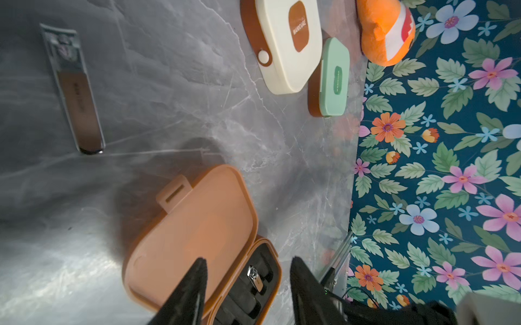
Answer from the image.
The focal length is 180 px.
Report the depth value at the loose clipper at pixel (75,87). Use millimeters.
90
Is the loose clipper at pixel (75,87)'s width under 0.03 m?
yes
